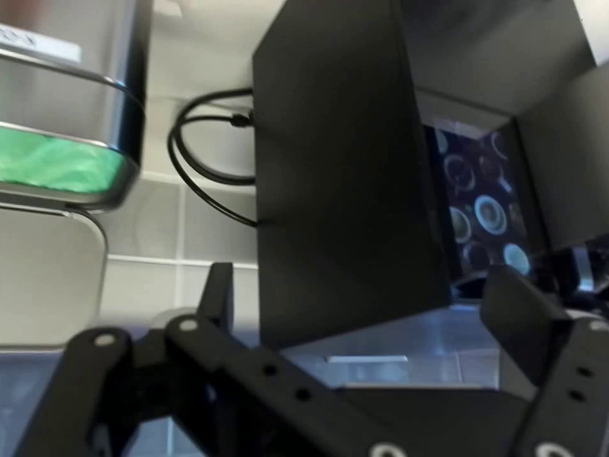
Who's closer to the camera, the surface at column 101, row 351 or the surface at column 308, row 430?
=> the surface at column 308, row 430
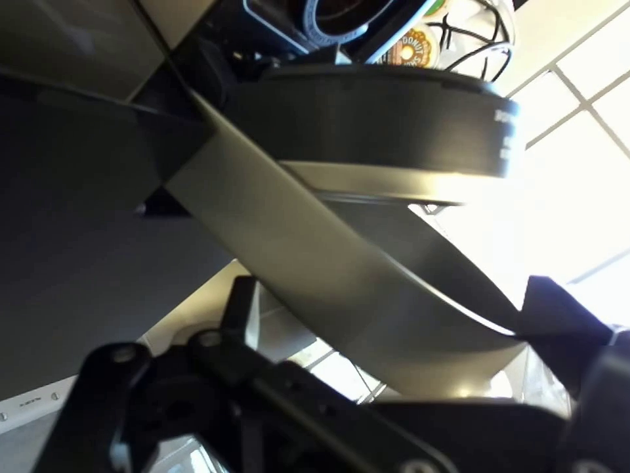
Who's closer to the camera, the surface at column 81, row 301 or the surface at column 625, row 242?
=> the surface at column 81, row 301
